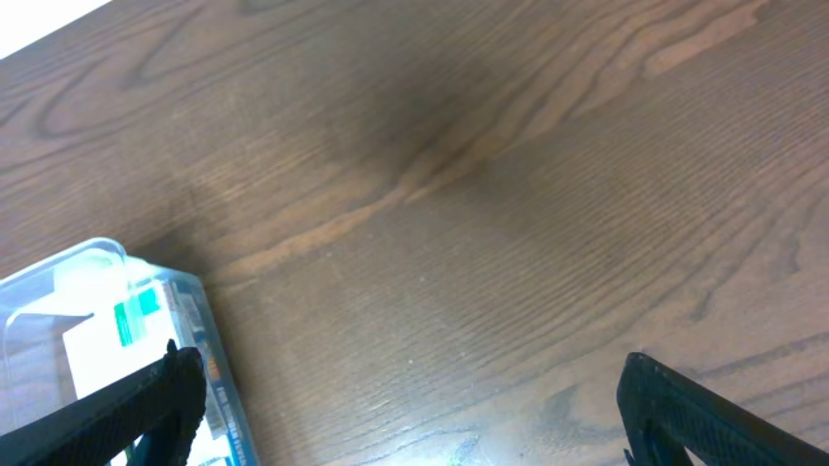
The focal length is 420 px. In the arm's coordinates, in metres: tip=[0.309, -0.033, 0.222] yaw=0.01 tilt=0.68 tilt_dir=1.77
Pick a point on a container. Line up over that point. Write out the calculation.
Container: at (96, 306)
Where the gripper would land: (457, 349)
Error right in the picture ≈ -0.270 m
Error up in the picture ≈ 0.030 m
Picture right, in the arm's axes = (cos(yaw), sin(yaw)) = (cos(0.01), sin(0.01)) = (1.000, 0.010)
Picture up, in the arm's axes = (-sin(yaw), cos(yaw)) = (-0.010, 1.000)
Move = error right × picture right + error up × picture up = -0.270 × (1.000, 0.010) + 0.030 × (-0.010, 1.000) = (-0.270, 0.027) m
Target = tip + move = (0.309, -0.033) + (-0.270, 0.027) = (0.039, -0.006) m
Distance to move = √((-0.270)² + 0.027²) = 0.271 m
Lined up before the move (within 0.02 m)? 0.271 ≥ 0.02, so no
